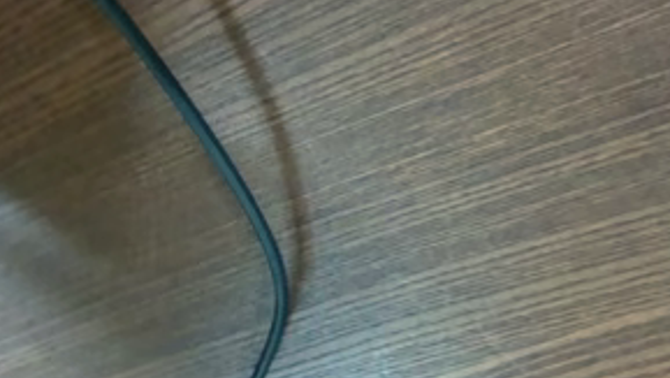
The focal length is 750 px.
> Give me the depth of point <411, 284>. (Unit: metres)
About 0.216 metres
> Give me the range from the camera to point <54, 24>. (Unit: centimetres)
About 22.3 centimetres
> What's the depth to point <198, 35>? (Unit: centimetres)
About 21.2 centimetres
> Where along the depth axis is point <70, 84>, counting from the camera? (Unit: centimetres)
About 22.8 centimetres
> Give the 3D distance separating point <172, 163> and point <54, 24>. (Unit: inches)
About 2.0 inches
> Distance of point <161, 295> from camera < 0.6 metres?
Yep
